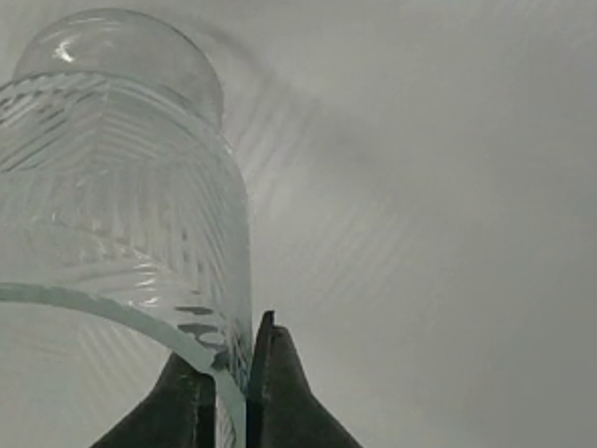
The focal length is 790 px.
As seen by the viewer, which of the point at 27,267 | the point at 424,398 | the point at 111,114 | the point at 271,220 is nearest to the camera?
the point at 27,267

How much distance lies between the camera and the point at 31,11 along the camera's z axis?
227 millimetres

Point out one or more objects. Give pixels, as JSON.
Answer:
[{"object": "etched wine glass", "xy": [71, 255]}]

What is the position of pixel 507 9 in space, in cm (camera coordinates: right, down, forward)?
(6.1, -6.3, 23.3)

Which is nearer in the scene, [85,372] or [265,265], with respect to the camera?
[85,372]

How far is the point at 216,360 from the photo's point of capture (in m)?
0.118

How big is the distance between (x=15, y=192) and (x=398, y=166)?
15.2cm

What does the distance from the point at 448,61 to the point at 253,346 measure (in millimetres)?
136

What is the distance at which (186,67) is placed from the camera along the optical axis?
0.230 m

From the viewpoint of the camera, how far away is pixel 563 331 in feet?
0.939

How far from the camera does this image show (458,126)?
0.249 meters

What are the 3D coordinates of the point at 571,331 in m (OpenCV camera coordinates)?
(0.098, 0.039, 0.286)

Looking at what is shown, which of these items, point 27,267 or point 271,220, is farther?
point 271,220

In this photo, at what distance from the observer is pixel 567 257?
272 millimetres

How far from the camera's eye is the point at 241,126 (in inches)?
9.69

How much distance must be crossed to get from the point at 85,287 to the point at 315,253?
160mm

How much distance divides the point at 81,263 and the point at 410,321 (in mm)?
184

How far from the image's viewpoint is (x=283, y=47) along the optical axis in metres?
0.236
